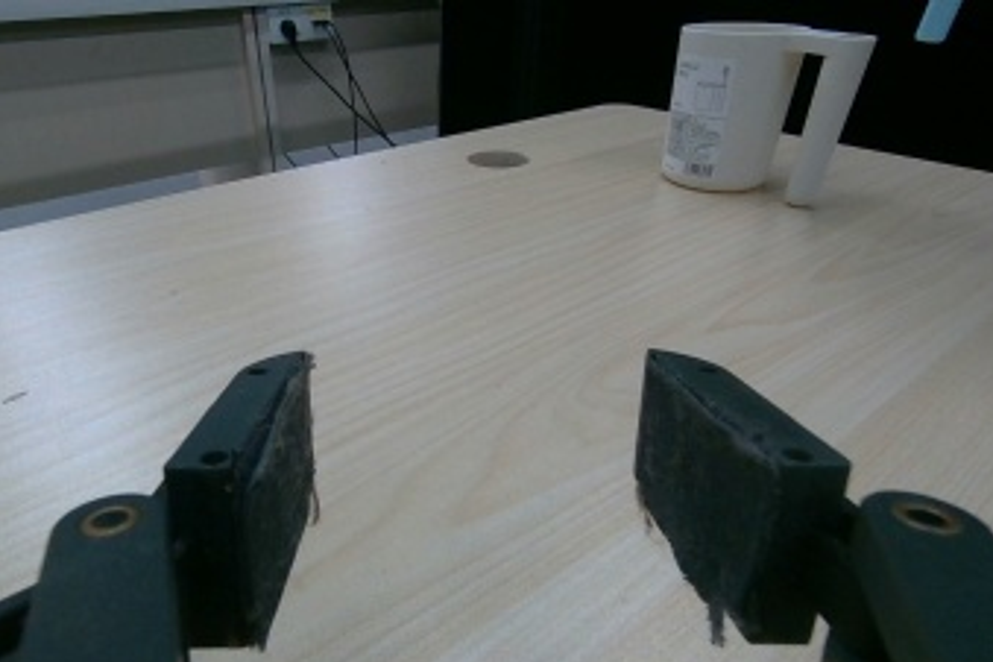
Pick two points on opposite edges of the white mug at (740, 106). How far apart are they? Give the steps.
Physical span ≈ 9.9 cm
Opposite edges: (671, 96), (842, 121)
Span in pixels = sqrt((842 - 671)^2 + (121 - 96)^2) = 173 px
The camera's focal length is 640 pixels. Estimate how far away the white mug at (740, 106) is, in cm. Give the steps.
Distance = focal length * physical span / span in pixels = 640 * 9.9 / 173 = 36.6 cm
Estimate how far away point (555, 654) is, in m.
0.149
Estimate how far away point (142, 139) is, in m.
1.317
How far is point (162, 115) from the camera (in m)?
1.328
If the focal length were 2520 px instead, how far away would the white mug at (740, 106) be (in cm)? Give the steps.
Distance = focal length * physical span / span in pixels = 2520 * 9.9 / 173 = 144.2 cm
